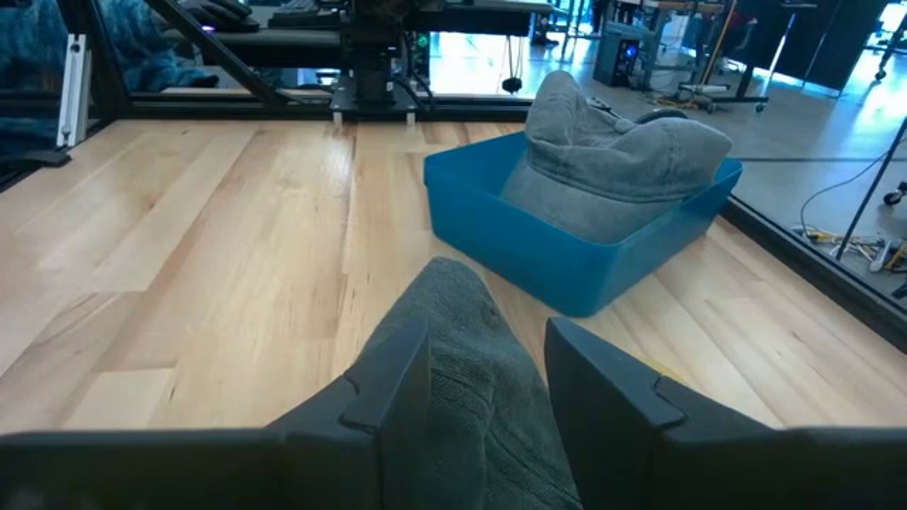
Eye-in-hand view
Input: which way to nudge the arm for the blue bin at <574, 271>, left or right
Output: That's right.
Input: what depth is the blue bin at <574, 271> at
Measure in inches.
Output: 12.1 inches from the camera.
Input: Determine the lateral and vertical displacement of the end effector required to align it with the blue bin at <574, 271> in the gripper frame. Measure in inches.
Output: Shift 2.9 inches right and 2.4 inches down.
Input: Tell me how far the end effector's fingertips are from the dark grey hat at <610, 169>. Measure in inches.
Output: 11.7 inches in a straight line.
